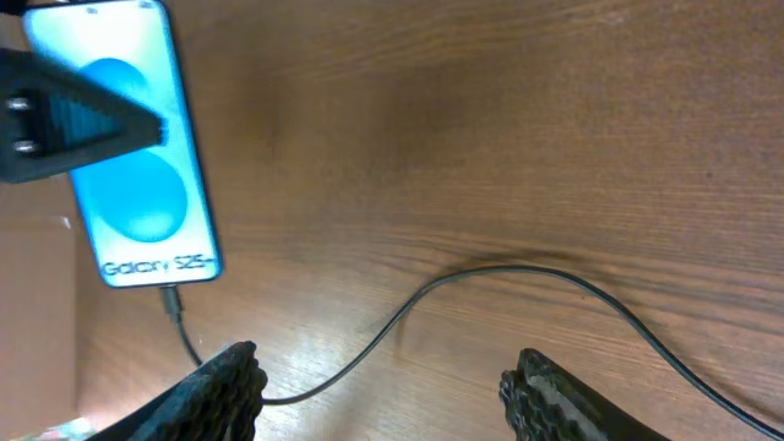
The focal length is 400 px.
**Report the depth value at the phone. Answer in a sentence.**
The camera's distance to the phone comes out to 20 centimetres.

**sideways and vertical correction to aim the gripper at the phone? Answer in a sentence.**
To center the phone on the tool axis, the gripper moves 15 centimetres to the left and 7 centimetres up.

